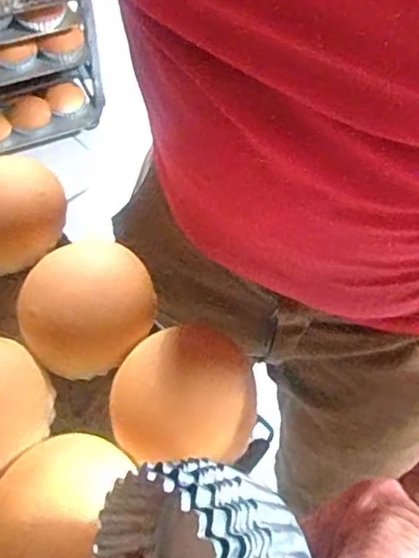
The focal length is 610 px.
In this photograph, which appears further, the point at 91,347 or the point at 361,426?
the point at 361,426

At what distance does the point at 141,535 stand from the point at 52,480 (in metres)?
0.09

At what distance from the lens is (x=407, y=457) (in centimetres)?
54.7

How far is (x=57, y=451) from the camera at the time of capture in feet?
1.29

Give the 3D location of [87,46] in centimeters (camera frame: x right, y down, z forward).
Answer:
(-27.1, -52.0, 131.0)

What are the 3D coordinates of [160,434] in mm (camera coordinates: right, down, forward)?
(-28, 88, 386)

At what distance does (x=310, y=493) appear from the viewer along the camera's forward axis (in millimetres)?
635

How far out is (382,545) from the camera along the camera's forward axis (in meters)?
0.26

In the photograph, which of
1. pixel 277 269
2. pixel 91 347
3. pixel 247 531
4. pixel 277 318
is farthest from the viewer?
pixel 277 318

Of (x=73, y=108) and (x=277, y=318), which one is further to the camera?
(x=73, y=108)

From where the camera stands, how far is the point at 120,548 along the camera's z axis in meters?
0.31

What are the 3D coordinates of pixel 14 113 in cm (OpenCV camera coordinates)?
(-45.2, -39.0, 140.4)

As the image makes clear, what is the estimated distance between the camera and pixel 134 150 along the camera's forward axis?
5.080 feet

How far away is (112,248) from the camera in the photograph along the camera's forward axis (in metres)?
0.47

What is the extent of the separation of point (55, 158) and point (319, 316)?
1.15 meters

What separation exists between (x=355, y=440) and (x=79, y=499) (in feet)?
0.95

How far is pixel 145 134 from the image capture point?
5.081ft

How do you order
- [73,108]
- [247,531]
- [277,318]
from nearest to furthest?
[247,531], [277,318], [73,108]

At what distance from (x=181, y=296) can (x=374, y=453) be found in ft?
0.73

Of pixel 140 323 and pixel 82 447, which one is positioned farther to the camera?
pixel 140 323

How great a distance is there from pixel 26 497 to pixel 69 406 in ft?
0.28

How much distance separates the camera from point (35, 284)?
0.45 m

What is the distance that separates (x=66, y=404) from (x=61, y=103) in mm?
1146
